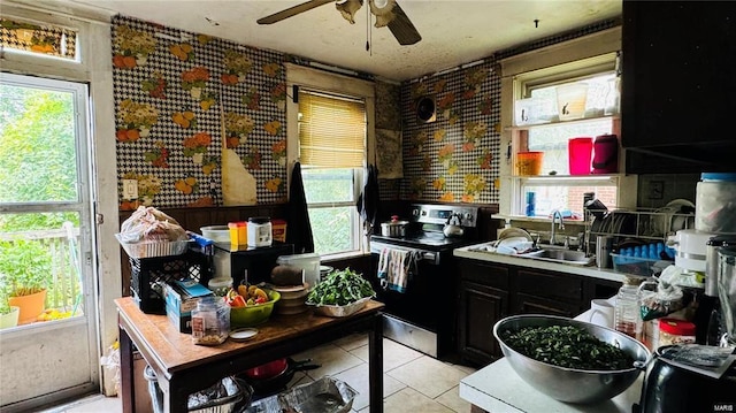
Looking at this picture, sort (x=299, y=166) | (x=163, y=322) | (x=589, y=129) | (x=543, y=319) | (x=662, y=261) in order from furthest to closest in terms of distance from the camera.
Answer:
(x=299, y=166)
(x=589, y=129)
(x=662, y=261)
(x=163, y=322)
(x=543, y=319)

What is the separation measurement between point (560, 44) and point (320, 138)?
84.5 inches

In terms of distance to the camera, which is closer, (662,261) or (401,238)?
(662,261)

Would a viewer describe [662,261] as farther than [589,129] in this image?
No

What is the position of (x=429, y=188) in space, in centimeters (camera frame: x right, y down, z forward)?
(65, -20, 397)

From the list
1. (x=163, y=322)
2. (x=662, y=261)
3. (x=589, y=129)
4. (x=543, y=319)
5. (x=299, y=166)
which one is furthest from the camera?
(x=299, y=166)

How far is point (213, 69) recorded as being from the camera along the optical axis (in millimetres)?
2945

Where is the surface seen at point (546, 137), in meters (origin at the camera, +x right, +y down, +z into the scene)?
(1.49, -0.58, 3.12)

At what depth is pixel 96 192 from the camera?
250cm

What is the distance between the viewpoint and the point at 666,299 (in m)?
1.11

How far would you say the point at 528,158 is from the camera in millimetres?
3020

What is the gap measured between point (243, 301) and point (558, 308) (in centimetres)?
195

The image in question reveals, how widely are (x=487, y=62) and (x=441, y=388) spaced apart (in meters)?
2.74

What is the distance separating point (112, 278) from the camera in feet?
8.45

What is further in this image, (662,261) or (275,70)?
(275,70)

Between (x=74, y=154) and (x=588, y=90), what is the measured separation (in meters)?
3.62

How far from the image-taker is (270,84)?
3260 millimetres

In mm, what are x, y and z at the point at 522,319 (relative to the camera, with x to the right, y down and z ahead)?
(480, 349, 1160)

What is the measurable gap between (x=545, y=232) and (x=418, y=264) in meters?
1.07

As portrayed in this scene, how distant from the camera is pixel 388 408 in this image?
2414 mm

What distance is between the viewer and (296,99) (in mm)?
3408

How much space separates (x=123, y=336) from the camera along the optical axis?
6.23 feet

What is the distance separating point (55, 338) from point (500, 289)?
303cm
